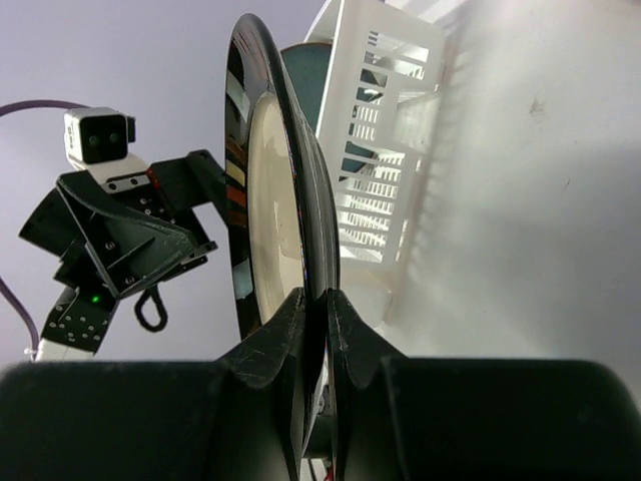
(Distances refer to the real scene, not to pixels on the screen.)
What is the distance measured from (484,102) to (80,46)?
2.222 feet

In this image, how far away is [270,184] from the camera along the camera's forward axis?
0.826 ft

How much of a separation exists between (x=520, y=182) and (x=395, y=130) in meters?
0.30

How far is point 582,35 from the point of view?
27.9 centimetres

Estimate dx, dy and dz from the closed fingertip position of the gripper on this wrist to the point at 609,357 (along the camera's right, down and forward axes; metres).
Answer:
(0.169, 0.048, 0.076)

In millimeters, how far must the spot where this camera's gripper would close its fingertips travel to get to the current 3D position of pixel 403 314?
353

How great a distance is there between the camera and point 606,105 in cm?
25.2

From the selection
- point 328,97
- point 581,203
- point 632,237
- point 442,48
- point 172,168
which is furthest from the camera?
point 442,48

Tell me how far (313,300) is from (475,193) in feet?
0.99

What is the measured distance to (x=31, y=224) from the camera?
34.0cm

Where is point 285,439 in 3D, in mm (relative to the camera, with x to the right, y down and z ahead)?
(-6, 39, 77)

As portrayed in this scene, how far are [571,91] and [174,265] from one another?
30.6 cm

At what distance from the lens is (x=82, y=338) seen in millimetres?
395

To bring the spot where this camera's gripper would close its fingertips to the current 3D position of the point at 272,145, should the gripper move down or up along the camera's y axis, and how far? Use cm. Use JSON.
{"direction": "up", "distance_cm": 7.5}

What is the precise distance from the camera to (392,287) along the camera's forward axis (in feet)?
1.66

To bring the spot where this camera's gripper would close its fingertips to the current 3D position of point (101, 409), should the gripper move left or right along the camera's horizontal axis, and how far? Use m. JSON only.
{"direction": "left", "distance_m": 0.017}

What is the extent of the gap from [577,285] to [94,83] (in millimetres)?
782

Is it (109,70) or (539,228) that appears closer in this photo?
(539,228)

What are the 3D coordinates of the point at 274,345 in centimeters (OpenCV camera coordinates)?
(-0.9, 2.4, 8.8)

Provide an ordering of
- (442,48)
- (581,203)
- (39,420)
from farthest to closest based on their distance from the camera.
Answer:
(442,48) → (581,203) → (39,420)

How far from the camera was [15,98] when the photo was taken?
67.1cm

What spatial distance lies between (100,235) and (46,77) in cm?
57.3

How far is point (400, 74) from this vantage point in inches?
17.32

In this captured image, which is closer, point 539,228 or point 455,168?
point 539,228

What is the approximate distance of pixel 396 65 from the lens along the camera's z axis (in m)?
0.45

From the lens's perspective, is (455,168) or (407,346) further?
(407,346)

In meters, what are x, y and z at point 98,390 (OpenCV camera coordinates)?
(-0.018, 0.013, 0.032)
